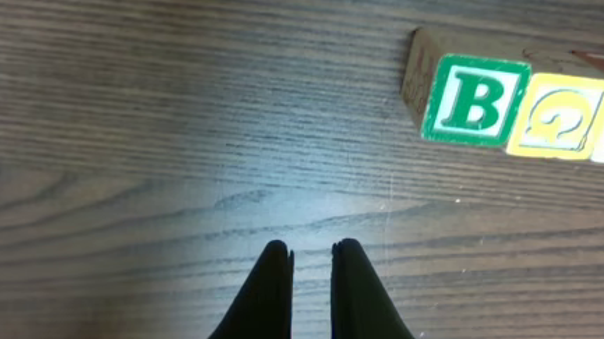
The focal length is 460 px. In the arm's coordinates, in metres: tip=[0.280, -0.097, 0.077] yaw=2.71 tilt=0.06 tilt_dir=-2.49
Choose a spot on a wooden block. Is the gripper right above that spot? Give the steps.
Wooden block: at (466, 77)
Going straight down, the gripper lands at: (297, 103)
Offset right in the image ≈ 0.052 m
Offset up in the image ≈ 0.022 m
Image right, in the arm's axes = (cos(yaw), sin(yaw)) = (cos(2.71), sin(2.71)) = (-0.908, 0.418)
Image up, in the arm's axes = (-sin(yaw), cos(yaw)) = (-0.418, -0.908)
Move = offset right * image right + offset up * image up = 0.052 * (-0.908, 0.418) + 0.022 * (-0.418, -0.908) = (-0.056, 0.002) m
New position = tip + move = (0.280, -0.097) + (-0.056, 0.002) = (0.224, -0.095) m
Length of the move = sqrt((-0.056)^2 + 0.002^2) = 0.056 m
Lined up (within 0.02 m)? 0.056 >= 0.02, so no
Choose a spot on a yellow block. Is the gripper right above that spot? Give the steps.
Yellow block: at (569, 102)
Going straight down, the gripper lands at: (297, 103)
Offset right in the image ≈ 0.086 m
Offset up in the image ≈ 0.013 m
Image right, in the arm's axes = (cos(yaw), sin(yaw)) = (cos(2.71), sin(2.71)) = (-0.908, 0.418)
Image up, in the arm's axes = (-sin(yaw), cos(yaw)) = (-0.418, -0.908)
Move = offset right * image right + offset up * image up = 0.086 * (-0.908, 0.418) + 0.013 * (-0.418, -0.908) = (-0.084, 0.024) m
New position = tip + move = (0.280, -0.097) + (-0.084, 0.024) = (0.196, -0.073) m
Length of the move = sqrt((-0.084)^2 + 0.024^2) = 0.087 m
Lined up (within 0.02 m)? 0.087 >= 0.02, so no
